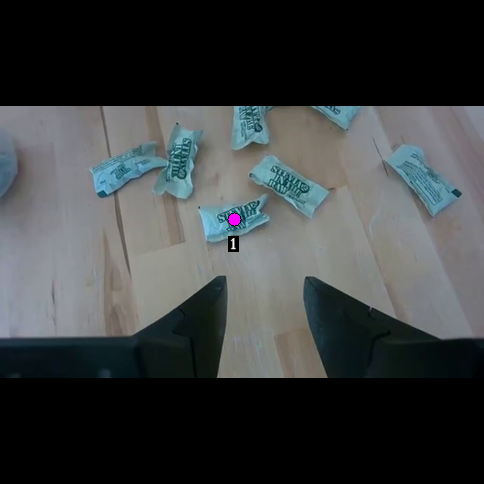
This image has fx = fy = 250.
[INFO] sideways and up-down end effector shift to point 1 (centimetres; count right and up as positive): -1.7, 1.3
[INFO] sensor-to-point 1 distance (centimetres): 17.3
